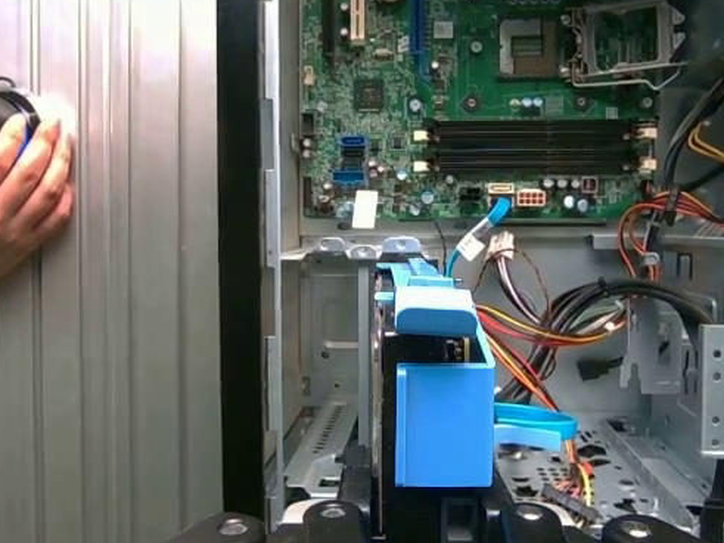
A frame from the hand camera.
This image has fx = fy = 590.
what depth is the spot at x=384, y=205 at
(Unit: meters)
About 0.414 metres from the camera.
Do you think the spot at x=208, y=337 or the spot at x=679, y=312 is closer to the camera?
The spot at x=679, y=312 is in front.
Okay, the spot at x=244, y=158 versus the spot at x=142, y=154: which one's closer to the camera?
The spot at x=244, y=158, by the look of it.
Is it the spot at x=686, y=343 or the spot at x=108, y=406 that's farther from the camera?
That's the spot at x=108, y=406.
